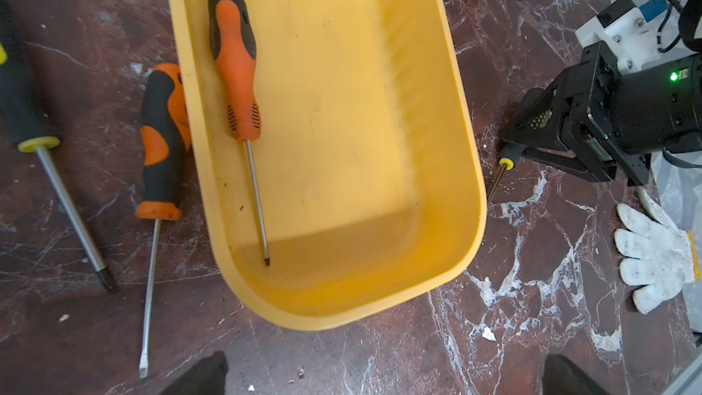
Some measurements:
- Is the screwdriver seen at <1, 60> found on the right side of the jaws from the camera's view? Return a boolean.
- False
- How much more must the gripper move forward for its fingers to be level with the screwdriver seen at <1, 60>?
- Something like 9.2cm.
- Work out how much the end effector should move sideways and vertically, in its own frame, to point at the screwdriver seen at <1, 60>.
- It's 17.0cm left and 7.0cm up in the gripper's frame.
